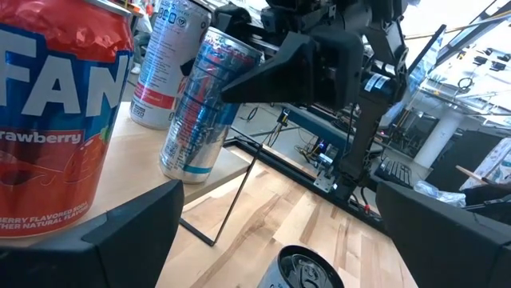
Input: Should the gripper head right in the camera's view if it wants to get sideways closer to the white can near x=181, y=24?
Output: no
Input: Which side of the red strawberry can near x=66, y=39 would you tap to send it away from the middle of the picture, right or left?
Output: right
Input: With x increasing rightward in the image, would sorting the list [the red strawberry can near x=66, y=39, the silver can near x=227, y=58] by descending x leave it unchanged?
Output: no
Input: To tap the white can near x=181, y=24 on the edge nearest to the gripper, which edge should the gripper aim for, right or left as seen by the camera?
Output: right
